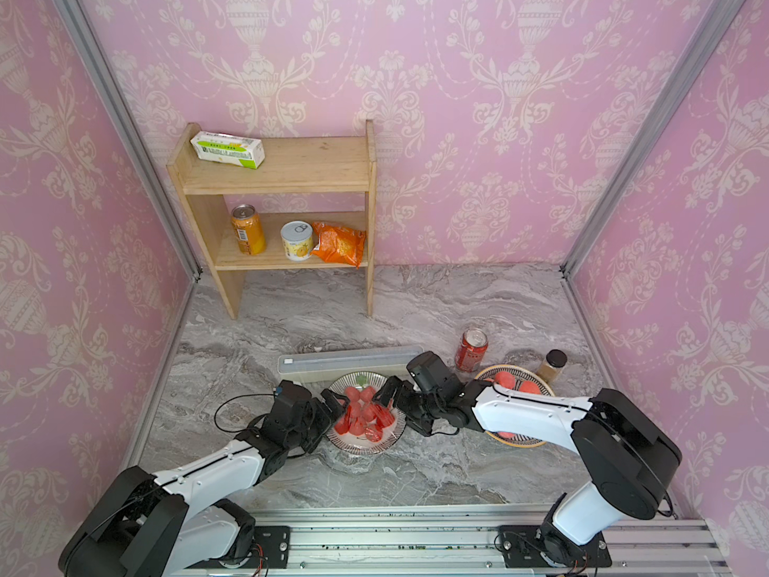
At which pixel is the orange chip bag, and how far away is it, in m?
(336, 245), 0.920 m
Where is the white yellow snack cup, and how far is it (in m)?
(297, 235), 0.924 m
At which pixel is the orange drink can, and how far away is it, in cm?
(249, 229), 89.7 cm
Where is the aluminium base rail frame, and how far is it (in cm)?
(364, 552), 75.6 cm
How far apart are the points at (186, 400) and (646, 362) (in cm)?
112.1
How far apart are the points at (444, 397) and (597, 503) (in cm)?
26.2
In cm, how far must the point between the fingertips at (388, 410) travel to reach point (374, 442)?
7.8
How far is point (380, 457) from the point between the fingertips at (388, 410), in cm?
10.2
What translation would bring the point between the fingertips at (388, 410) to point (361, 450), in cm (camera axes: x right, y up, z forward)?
-6.2, -7.5, -4.6
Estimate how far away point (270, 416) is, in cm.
69.1
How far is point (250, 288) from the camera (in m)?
1.184
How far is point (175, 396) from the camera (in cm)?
96.1
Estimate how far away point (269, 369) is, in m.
1.007
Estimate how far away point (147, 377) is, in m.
1.011
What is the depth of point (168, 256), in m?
1.125
